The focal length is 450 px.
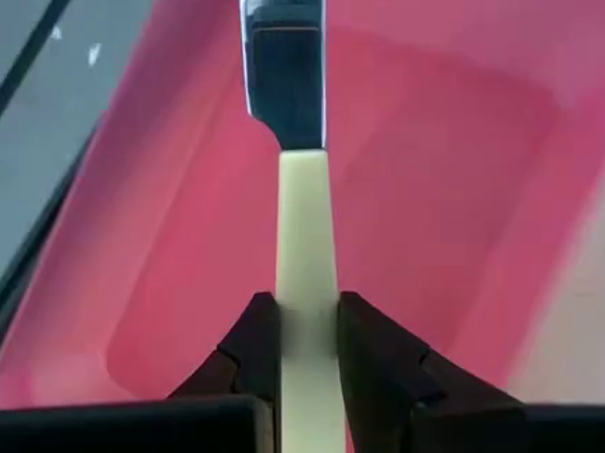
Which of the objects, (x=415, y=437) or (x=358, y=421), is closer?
(x=415, y=437)

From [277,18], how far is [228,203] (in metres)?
0.16

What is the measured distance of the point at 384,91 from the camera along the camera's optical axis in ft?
0.75

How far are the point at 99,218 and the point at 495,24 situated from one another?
235 millimetres

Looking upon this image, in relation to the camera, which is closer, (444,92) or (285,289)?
(285,289)

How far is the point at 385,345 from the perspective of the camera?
78 millimetres

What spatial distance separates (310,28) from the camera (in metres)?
0.10

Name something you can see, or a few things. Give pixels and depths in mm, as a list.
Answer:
- cream-handled knife [302,214]: 101 mm

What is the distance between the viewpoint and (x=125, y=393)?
0.25 metres

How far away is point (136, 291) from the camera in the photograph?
253mm

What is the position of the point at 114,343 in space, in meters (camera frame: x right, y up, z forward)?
(-0.109, -0.068, 0.253)

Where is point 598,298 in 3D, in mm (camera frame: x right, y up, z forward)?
(125, -31, 200)

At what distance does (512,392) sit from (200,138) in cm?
20.0

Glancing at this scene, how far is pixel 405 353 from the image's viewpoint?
0.07 metres

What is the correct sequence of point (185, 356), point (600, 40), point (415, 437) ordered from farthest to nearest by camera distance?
point (185, 356) > point (600, 40) > point (415, 437)

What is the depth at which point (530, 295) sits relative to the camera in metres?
0.21

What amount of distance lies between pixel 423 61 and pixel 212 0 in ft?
0.42

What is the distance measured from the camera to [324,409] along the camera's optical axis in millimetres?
95
